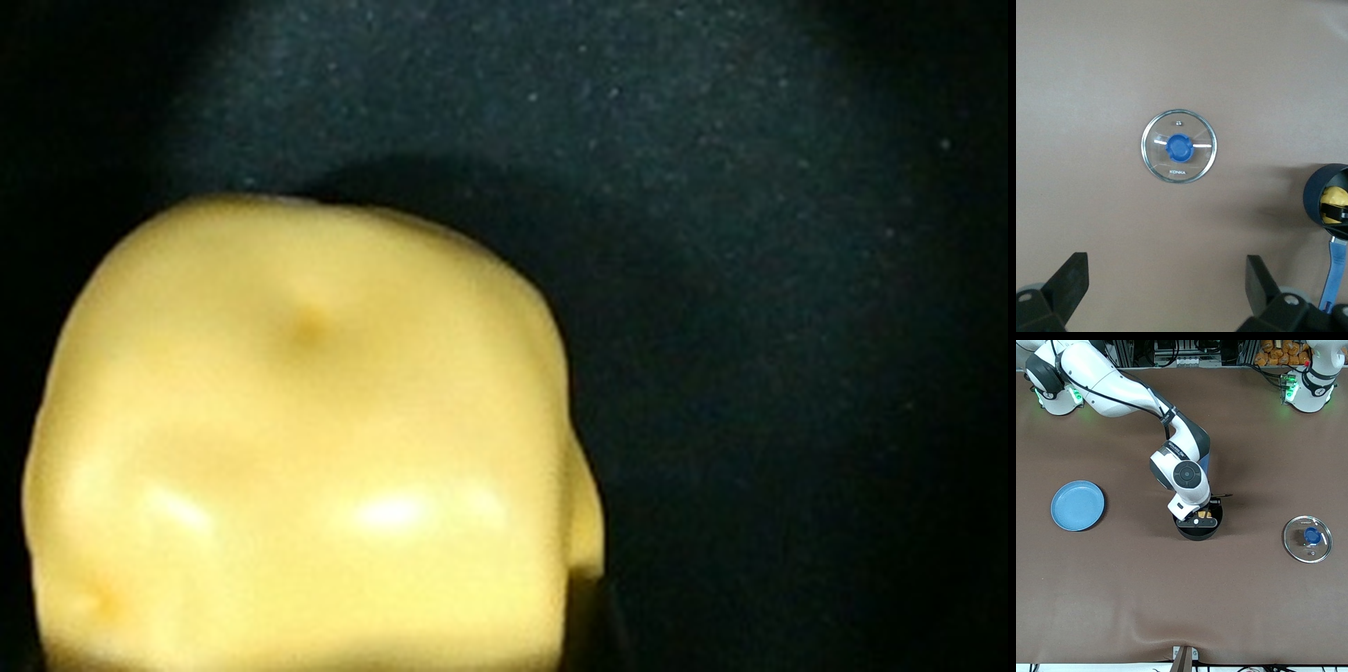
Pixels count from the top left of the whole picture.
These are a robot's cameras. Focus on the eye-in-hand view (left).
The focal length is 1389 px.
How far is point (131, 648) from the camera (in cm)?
13.6
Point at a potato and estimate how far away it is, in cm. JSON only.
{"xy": [301, 602], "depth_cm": 13.5}
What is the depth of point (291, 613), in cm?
13.5
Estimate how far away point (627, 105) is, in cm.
17.4
